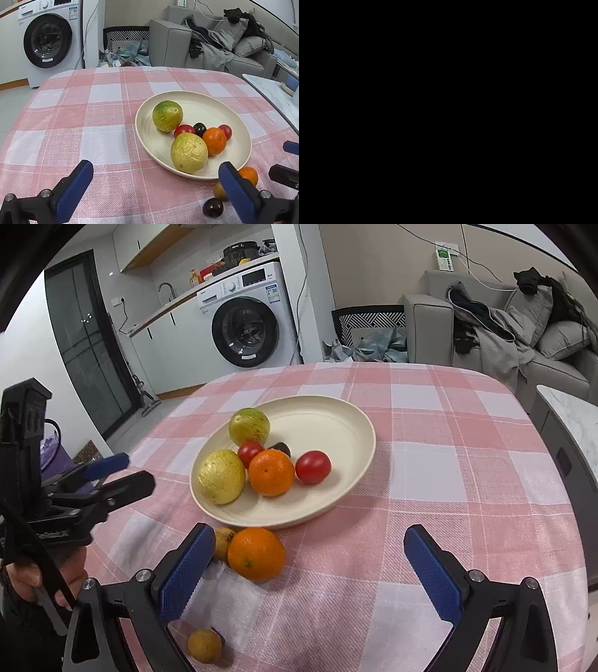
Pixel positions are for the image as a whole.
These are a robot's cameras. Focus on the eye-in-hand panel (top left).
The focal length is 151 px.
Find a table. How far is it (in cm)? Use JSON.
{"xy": [66, 136], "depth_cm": 21.5}
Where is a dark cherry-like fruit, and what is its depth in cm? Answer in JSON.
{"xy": [212, 207], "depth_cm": 13.7}
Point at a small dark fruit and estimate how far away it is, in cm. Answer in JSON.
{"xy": [200, 129], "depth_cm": 22.5}
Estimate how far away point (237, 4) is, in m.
1.354
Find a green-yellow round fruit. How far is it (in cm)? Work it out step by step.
Pixel: (167, 115)
Edge pixels: (156, 126), (178, 104)
Size in pixels = √((178 − 156)² + (126 − 104)²) = 31 px
Real size ≈ 4.7 cm
Distance = focal length × real size / size in pixels = 151 × 4.7 / 31 = 22.9 cm
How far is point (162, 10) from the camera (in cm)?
138.4
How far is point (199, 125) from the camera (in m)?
0.230
